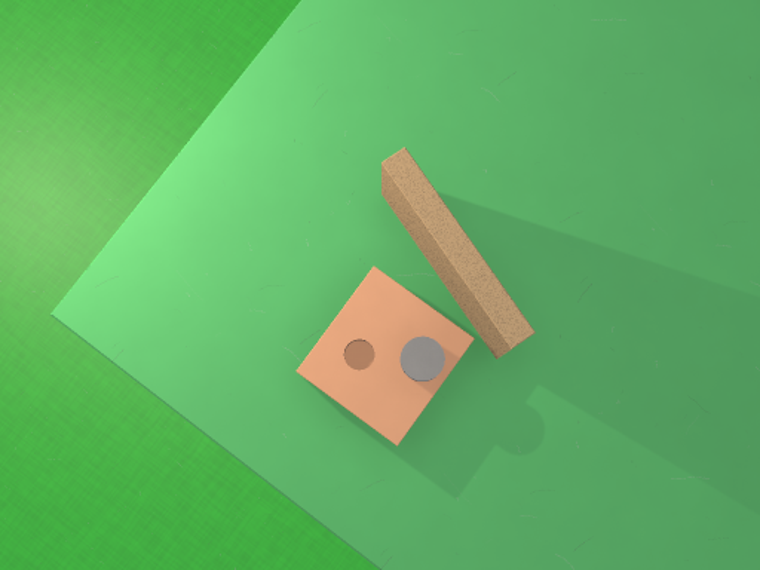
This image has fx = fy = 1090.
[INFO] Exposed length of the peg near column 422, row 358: 1.4 centimeters
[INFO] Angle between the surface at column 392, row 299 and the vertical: 90°
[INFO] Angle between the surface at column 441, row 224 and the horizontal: 0°
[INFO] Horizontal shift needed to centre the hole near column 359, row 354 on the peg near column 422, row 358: 5.7 centimeters
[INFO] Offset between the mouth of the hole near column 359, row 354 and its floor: 1.2 centimeters
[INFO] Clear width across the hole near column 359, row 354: 2.8 centimeters
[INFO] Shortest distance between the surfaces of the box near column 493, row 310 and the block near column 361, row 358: 0.9 centimeters
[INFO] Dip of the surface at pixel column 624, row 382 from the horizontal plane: 0°
